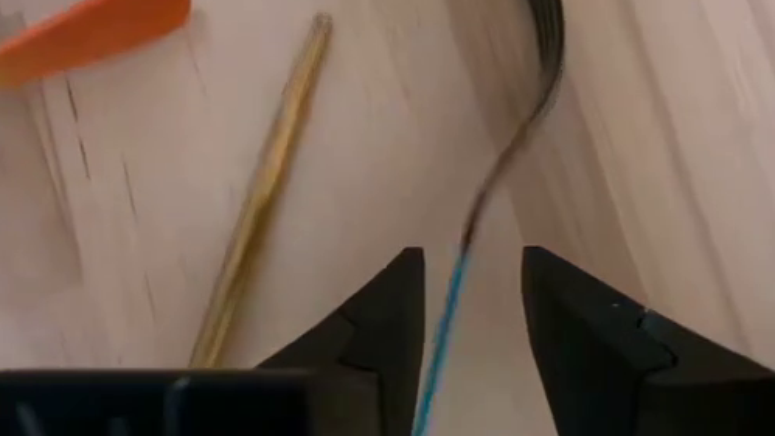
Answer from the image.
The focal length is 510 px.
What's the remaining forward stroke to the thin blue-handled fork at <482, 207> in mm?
28
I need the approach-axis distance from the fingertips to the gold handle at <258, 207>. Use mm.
22
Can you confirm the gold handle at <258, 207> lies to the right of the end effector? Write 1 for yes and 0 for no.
0
